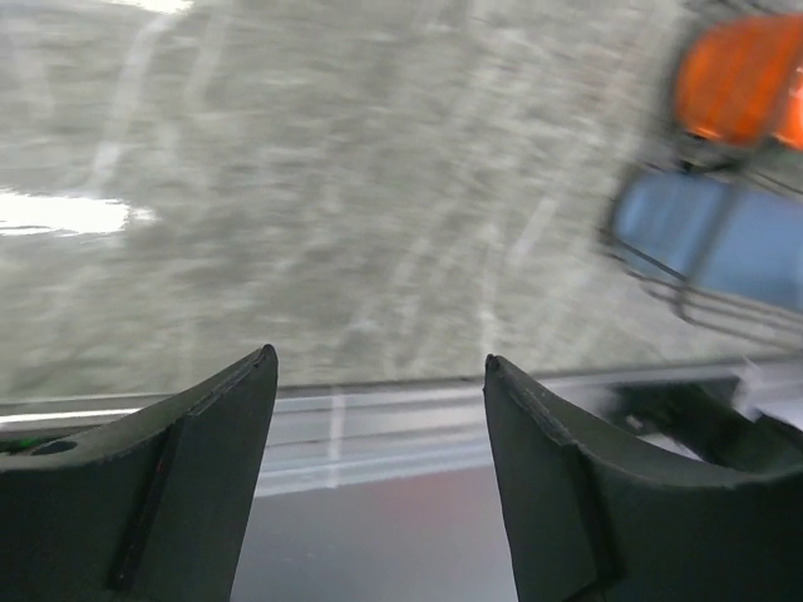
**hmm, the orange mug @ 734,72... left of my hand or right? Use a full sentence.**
To grasp the orange mug @ 734,72, the jaws have to slide right.

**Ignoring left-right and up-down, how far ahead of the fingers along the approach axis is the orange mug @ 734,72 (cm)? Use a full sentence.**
Along the gripper's pointing direction, the orange mug @ 734,72 lies ahead of the fingertips by 25.4 cm.

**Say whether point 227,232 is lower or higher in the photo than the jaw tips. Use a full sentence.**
Point 227,232 is higher in the photo.

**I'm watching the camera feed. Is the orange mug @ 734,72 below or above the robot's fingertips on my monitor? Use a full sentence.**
In the frame, the orange mug @ 734,72 is above the robot's fingertips.

